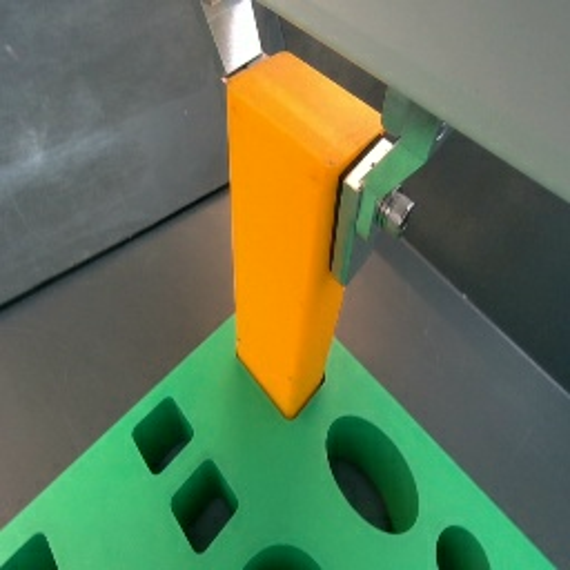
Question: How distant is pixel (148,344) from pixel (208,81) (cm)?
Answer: 23.4

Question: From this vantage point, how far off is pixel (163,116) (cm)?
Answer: 36.3

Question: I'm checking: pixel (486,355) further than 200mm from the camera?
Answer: Yep

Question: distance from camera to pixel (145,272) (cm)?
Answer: 32.2

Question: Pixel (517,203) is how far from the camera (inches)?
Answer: 11.0

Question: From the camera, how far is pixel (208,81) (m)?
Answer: 0.388

